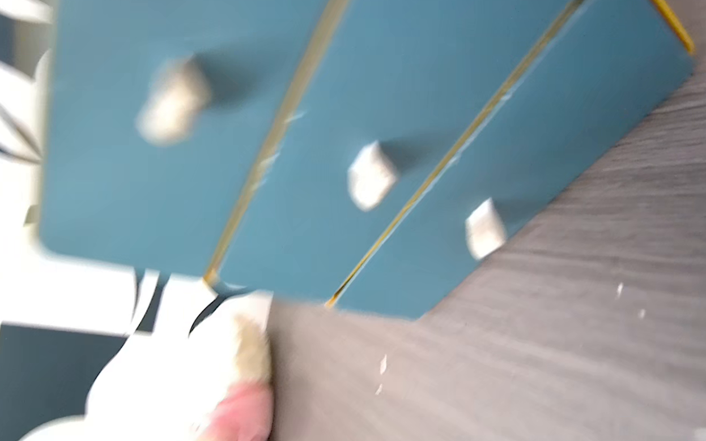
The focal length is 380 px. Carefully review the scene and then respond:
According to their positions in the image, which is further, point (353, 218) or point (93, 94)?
point (353, 218)

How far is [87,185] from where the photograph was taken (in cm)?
13.2

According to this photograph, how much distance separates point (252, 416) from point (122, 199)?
12.08 inches

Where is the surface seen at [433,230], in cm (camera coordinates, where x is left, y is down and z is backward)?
(-4.0, 0.5, -19.9)

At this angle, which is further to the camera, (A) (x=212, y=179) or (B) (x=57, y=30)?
(A) (x=212, y=179)

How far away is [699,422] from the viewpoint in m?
0.144

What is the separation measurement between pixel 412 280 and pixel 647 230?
0.363ft

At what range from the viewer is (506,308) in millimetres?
219

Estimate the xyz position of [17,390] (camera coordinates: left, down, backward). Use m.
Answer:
(0.391, 0.185, -0.405)

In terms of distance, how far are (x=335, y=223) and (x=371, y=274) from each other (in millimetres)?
47

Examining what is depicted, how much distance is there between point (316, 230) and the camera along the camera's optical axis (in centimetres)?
17.8

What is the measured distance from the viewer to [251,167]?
0.146 meters

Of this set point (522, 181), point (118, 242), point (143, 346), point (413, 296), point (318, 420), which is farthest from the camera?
point (143, 346)

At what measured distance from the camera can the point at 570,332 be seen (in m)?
0.188

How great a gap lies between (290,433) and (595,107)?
0.375 metres

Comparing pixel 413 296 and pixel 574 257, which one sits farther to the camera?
pixel 413 296

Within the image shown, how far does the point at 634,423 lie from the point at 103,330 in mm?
521

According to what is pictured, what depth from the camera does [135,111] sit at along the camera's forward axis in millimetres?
120

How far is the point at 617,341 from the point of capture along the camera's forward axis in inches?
6.76

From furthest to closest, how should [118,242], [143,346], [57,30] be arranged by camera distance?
[143,346] > [118,242] > [57,30]

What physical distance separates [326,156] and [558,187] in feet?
0.412

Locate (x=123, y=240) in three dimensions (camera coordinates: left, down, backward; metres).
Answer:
(0.096, 0.008, -0.153)

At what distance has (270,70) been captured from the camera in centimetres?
12.4
